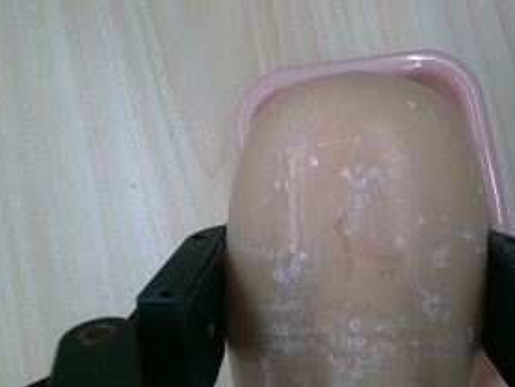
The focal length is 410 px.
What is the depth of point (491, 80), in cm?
17.2
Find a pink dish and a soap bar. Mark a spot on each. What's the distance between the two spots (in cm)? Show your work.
Pink dish: pixel (432, 69), depth ~ 13.9 cm
Soap bar: pixel (357, 218), depth ~ 6.8 cm
Offset across the image ~ 6.2 cm
Depth offset = 13.9 - 6.8 = 7.1 cm
Distance = sqrt(offset across the image**2 + depth offset**2) = sqrt(6.2**2 + 7.1**2) = 9.4 cm
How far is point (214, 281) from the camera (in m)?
0.076
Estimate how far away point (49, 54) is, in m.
0.172
